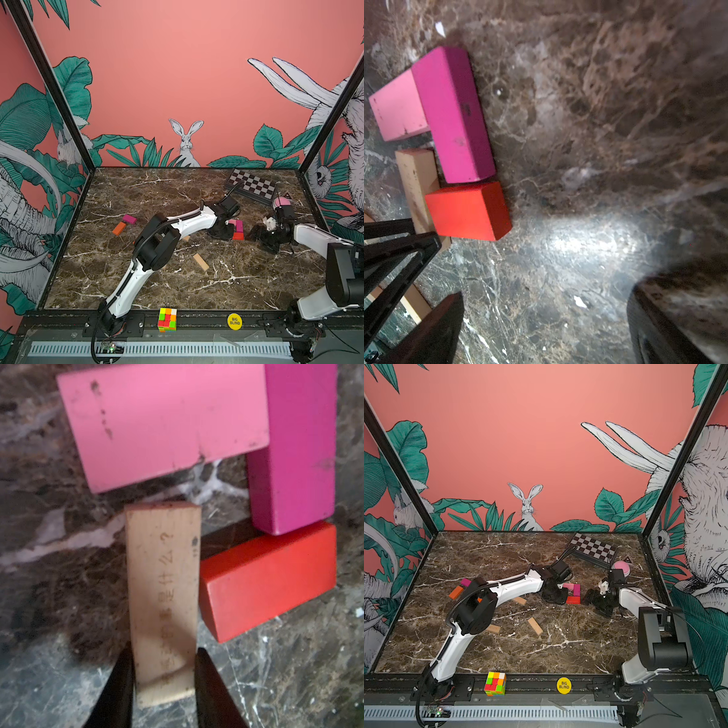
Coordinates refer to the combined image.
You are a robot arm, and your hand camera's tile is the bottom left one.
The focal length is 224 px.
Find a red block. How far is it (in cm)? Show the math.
Position in the image: (267, 581)
Opposite edges: (252, 538), (288, 610)
Apparent span = sqrt((288 - 252)**2 + (610 - 538)**2) = 80 px
Actual span ~ 3.3 cm
Distance from the camera = focal length * actual span / apparent span = 224 * 3.3 / 80 = 9.2 cm
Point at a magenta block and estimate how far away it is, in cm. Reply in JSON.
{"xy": [298, 433], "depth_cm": 7.7}
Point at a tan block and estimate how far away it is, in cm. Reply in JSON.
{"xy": [164, 574], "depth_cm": 7.6}
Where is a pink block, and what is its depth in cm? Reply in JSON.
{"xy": [161, 415], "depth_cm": 6.4}
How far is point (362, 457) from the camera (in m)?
0.11
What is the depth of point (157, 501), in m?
0.09
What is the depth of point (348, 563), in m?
0.12
